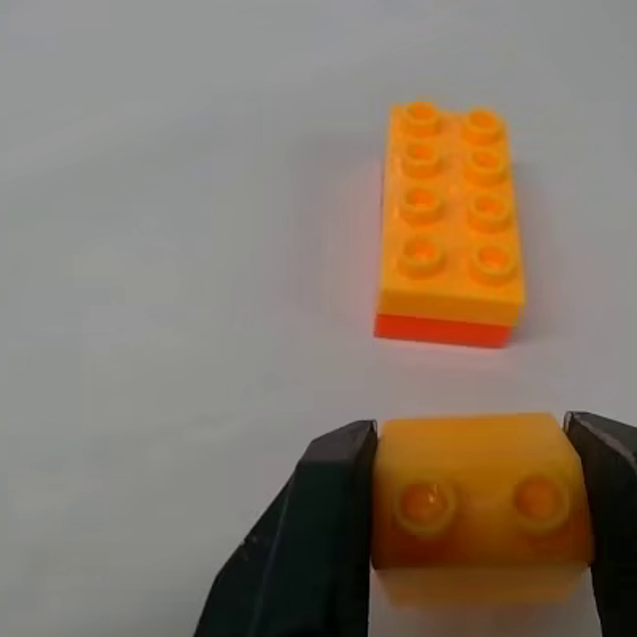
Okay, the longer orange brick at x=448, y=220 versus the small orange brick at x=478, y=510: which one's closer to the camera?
the small orange brick
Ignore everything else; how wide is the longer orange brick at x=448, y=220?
approximately 32 millimetres
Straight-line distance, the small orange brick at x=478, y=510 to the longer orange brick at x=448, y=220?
approximately 83 millimetres
